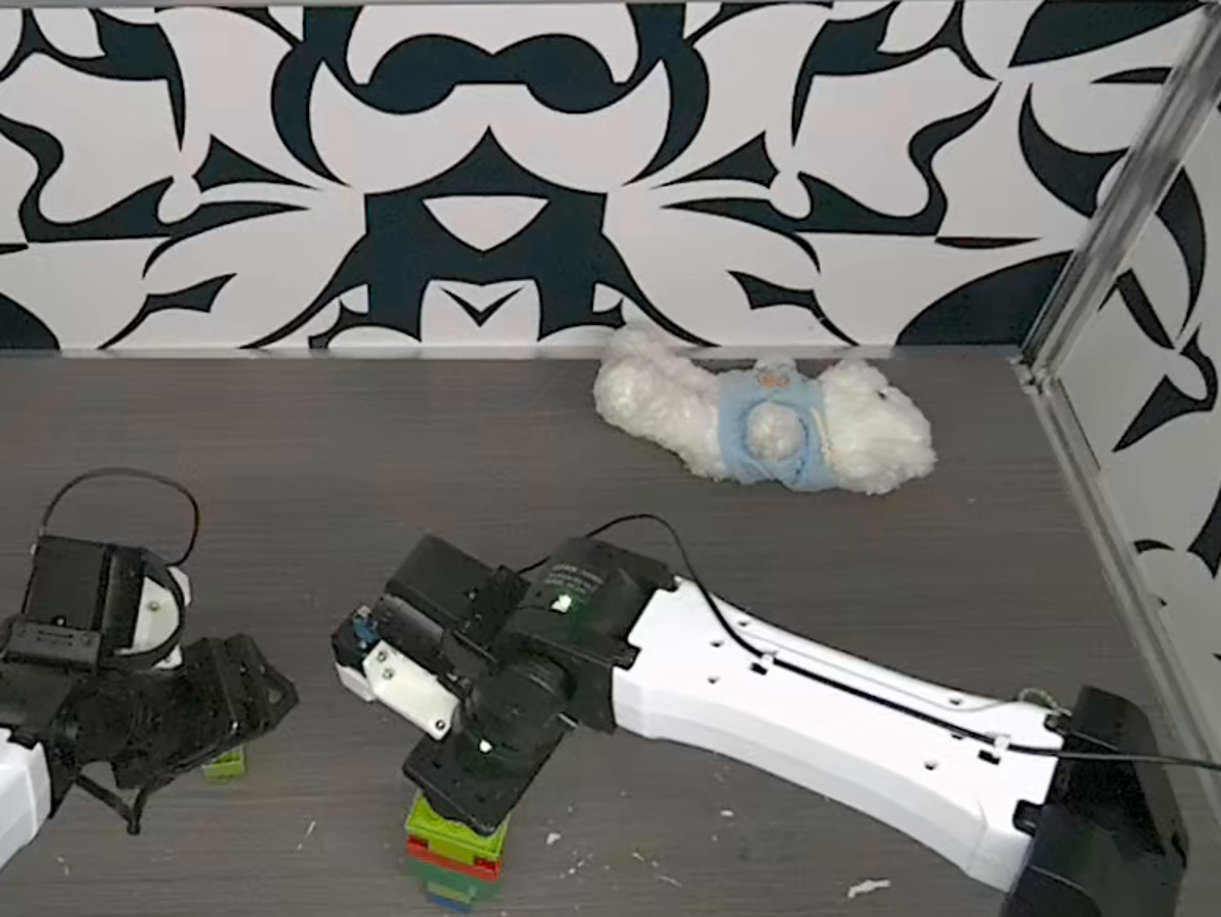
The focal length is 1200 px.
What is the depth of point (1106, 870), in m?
0.447
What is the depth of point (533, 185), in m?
1.120
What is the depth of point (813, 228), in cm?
118.0
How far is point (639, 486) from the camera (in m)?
1.122
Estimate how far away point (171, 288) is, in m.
1.200
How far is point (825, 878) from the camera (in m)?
0.893
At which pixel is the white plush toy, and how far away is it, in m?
(844, 426), 1.054 m
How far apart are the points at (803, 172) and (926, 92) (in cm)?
12.4
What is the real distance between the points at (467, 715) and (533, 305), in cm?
64.3
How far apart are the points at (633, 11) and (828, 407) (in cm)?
38.2
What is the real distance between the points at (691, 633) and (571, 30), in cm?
64.0
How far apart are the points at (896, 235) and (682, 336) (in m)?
0.230
